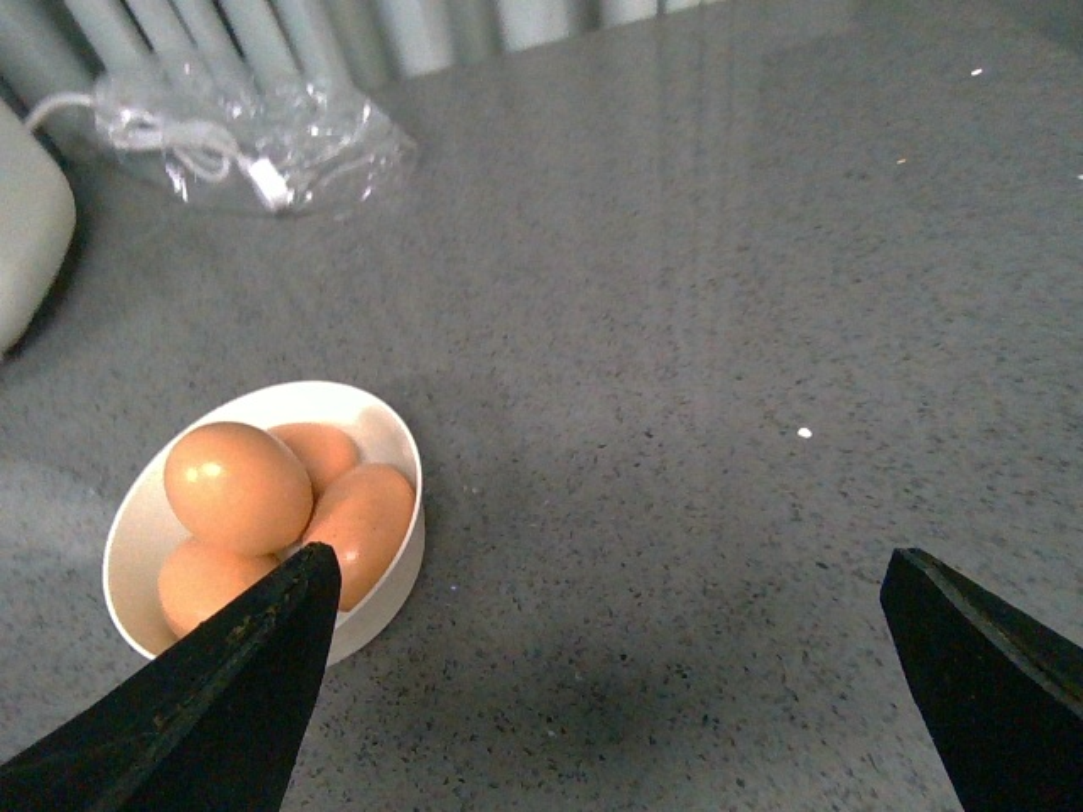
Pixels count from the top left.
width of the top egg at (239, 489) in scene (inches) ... 1.9
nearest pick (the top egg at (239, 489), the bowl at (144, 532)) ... top egg
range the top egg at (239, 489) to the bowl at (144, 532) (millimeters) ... 65
